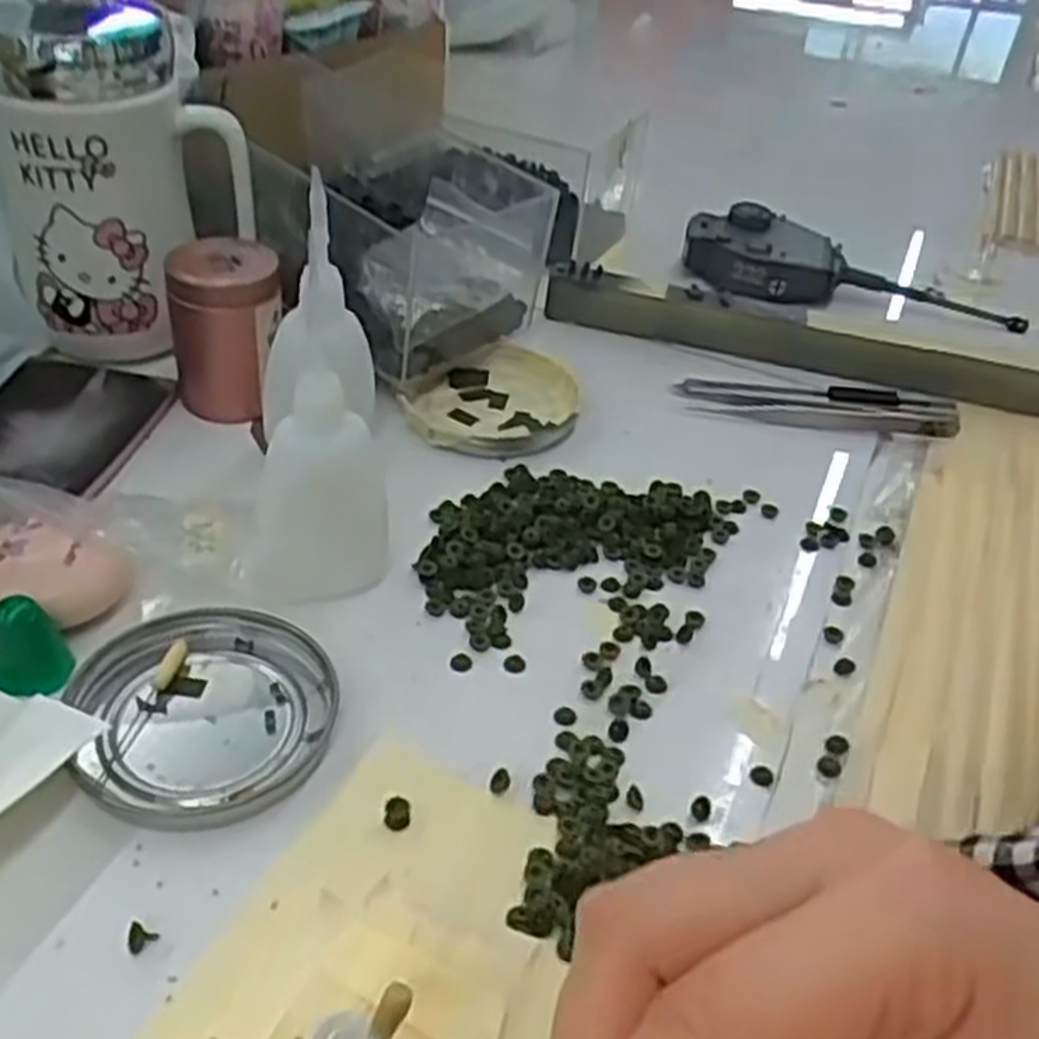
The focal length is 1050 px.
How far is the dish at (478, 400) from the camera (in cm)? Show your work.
Edge pixels: (397, 399), (581, 399)
Actual span ~ 8.2 cm
Apparent span = 581 - 397 = 184 px
Depth = focal length * actual span / apparent span = 1050 * 8.2 / 184 = 46.8 cm
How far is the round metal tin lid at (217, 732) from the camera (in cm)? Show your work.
Edge pixels: (61, 697), (340, 697)
Actual span ~ 8.4 cm
Apparent span = 340 - 61 = 279 px
Depth = focal length * actual span / apparent span = 1050 * 8.4 / 279 = 31.6 cm
